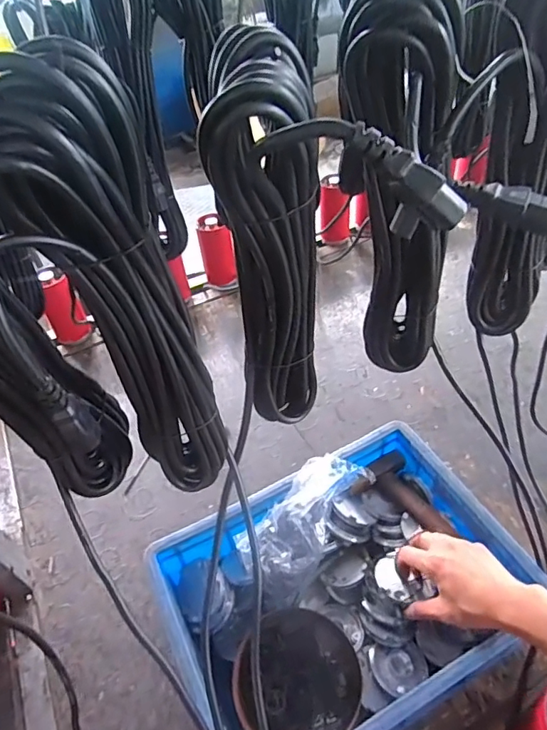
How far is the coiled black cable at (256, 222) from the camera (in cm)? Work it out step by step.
Endpoints: (248, 25), (276, 422)
Actual size ≈ 30.1 cm
Size in pixels = √((276 − 248)² + (422 − 25)²) = 398 px
Focal length ≈ 500 px
Depth = focal length × actual size / size in pixels = 500 × 30.1 / 398 = 37.8 cm
